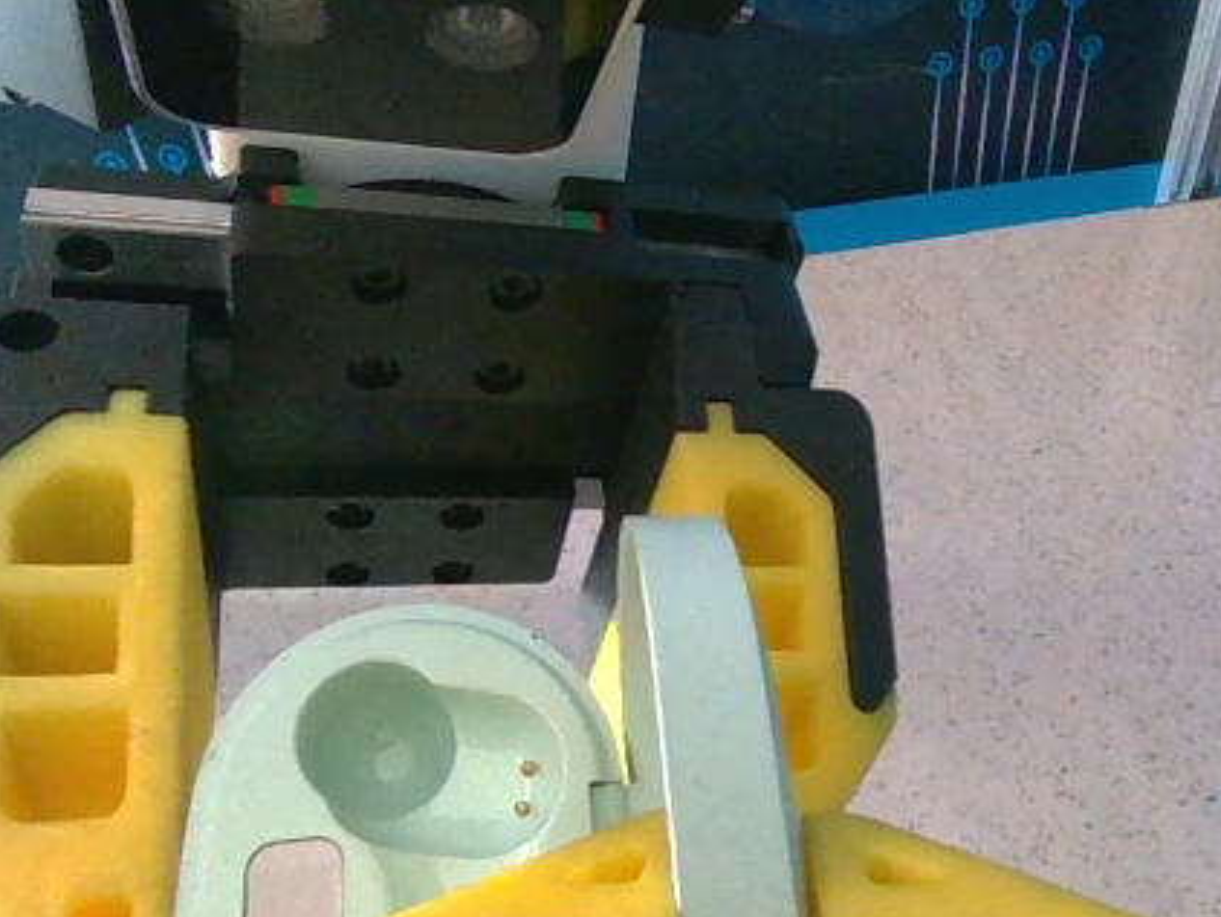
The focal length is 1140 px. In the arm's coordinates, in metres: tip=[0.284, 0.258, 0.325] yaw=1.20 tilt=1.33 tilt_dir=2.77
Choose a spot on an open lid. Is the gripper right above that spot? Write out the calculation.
Open lid: pixel (721, 843)
Going straight down, the gripper lands at: (756, 868)
Gap right in the picture ≈ -0.003 m
Gap up in the picture ≈ -0.009 m, ignoring height (the point only appears above the landing spot because of the viewpoint)
Picture right, in the arm's axes = (cos(yaw), sin(yaw)) = (cos(1.20), sin(1.20)) = (0.362, 0.932)
Picture up, in the arm's axes = (-sin(yaw), cos(yaw)) = (-0.932, 0.362)
Move = gap right * picture right + gap up * picture up = -0.003 * (0.362, 0.932) + (-0.009) * (-0.932, 0.362) = (0.007, -0.006) m
Target = tip + move = (0.284, 0.258) + (0.007, -0.006) = (0.291, 0.252) m
Length of the move = sqrt(0.007^2 + (-0.006)^2) = 0.009 m
Lined up (within 0.02 m)? 0.009 < 0.02, so yes
